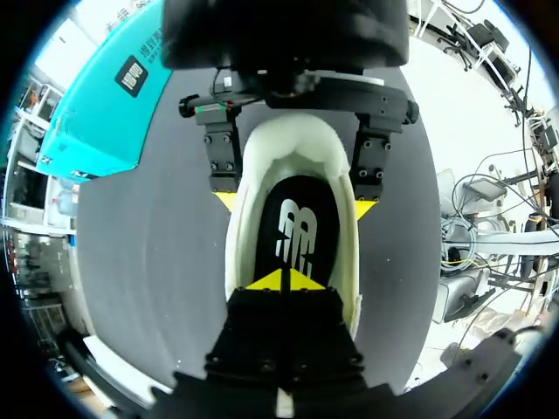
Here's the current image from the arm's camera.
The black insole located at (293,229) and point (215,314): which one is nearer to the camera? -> the black insole located at (293,229)
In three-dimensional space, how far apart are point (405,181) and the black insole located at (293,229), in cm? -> 14.2 cm
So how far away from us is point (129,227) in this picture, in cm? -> 19.5 cm
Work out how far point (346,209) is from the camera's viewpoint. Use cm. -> 9.5 cm
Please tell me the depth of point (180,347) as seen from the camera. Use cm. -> 16.7 cm
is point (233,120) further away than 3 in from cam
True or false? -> true
